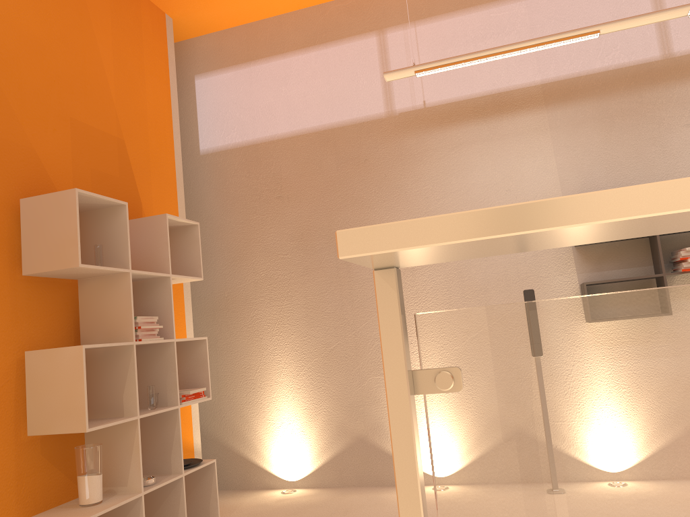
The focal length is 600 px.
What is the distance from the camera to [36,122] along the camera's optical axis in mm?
3338

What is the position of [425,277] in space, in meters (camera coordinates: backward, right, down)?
(-4.47, 0.60, 0.14)

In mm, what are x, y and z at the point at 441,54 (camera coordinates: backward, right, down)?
(-4585, 737, -1569)

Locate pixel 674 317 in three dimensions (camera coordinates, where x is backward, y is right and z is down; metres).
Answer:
(-0.68, 0.37, 0.07)

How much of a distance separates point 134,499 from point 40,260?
4.43 ft

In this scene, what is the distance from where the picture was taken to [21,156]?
126 inches

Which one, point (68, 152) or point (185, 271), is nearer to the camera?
point (68, 152)

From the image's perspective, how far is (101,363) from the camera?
10.9 feet

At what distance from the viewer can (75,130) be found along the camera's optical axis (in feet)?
11.9

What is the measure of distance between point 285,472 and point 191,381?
1196mm

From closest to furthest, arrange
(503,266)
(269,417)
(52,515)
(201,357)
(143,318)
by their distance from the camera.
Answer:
(52,515) < (143,318) < (201,357) < (503,266) < (269,417)

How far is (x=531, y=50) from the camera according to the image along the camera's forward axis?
381cm

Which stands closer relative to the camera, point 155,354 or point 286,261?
point 155,354

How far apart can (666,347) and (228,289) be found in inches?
176

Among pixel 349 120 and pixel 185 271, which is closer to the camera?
pixel 185 271

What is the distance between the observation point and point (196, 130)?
5.17 metres

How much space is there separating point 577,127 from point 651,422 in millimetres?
3959

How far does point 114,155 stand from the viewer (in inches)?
156

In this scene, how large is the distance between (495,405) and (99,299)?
307 centimetres

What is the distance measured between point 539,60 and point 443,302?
1900mm

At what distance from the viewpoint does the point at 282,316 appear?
188 inches

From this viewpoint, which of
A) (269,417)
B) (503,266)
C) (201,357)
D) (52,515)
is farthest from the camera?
(269,417)

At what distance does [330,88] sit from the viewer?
4830 millimetres
